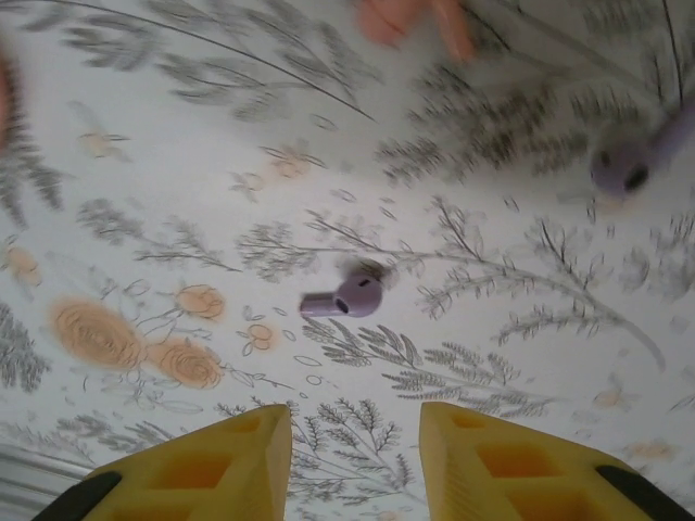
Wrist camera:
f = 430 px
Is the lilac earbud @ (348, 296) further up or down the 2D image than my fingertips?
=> up
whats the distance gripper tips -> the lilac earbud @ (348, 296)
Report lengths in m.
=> 0.052 m
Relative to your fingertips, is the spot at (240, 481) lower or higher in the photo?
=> lower
